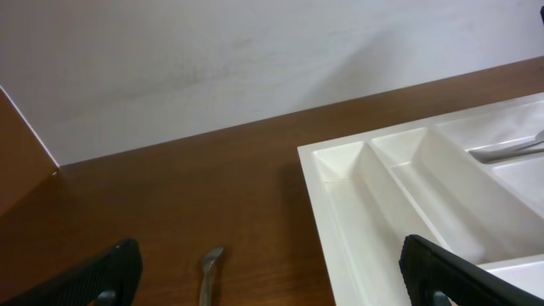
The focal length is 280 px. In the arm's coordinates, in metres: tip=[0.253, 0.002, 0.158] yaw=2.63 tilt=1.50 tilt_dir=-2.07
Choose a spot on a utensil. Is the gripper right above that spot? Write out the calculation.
Utensil: pixel (212, 255)
Spot straight below the gripper: below the picture
Gap right in the picture: about -0.107 m
Gap up in the picture: about 0.150 m
Picture right, in the arm's axes = (cos(yaw), sin(yaw)) = (cos(2.63), sin(2.63)) = (-0.872, 0.490)
Picture up, in the arm's axes = (-sin(yaw), cos(yaw)) = (-0.490, -0.872)
Move = gap right * picture right + gap up * picture up = -0.107 * (-0.872, 0.490) + 0.150 * (-0.490, -0.872) = (0.020, -0.183) m
Goal = tip + move = (0.253, 0.002) + (0.020, -0.183) = (0.273, -0.181) m
Length of the move = sqrt(0.020^2 + (-0.183)^2) = 0.184 m
Lined up (within 0.02 m)? 0.184 >= 0.02, so no
